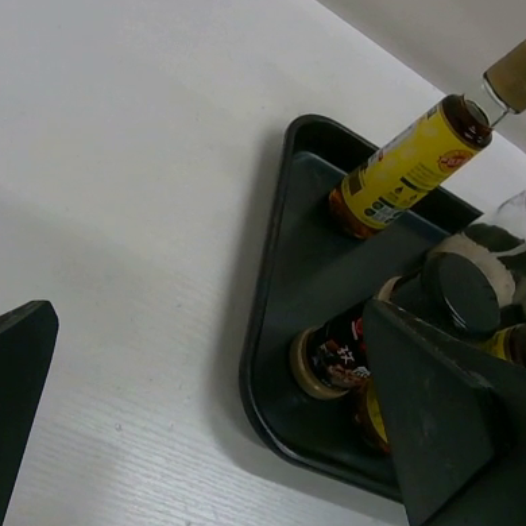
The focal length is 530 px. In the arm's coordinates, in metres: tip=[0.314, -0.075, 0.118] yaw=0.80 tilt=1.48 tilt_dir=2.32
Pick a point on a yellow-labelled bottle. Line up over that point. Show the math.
Yellow-labelled bottle: pixel (407, 166)
Spot straight below the gripper: (90, 412)
Error right in the image: about 0.146 m
Error up in the image: about 0.146 m
Image right, in the arm's axes = (cos(yaw), sin(yaw)) = (cos(0.80), sin(0.80)) = (0.697, 0.717)
Image up, in the arm's axes = (-sin(yaw), cos(yaw)) = (-0.717, 0.697)
Move = error right * image right + error up * image up = 0.146 * (0.697, 0.717) + 0.146 * (-0.717, 0.697) = (-0.003, 0.206) m
Target = tip + move = (0.314, -0.075) + (-0.003, 0.206) = (0.311, 0.131) m
Length of the move = sqrt((-0.003)^2 + 0.206^2) = 0.206 m
Already lined up (within 0.02 m)? 0.206 >= 0.02, so no
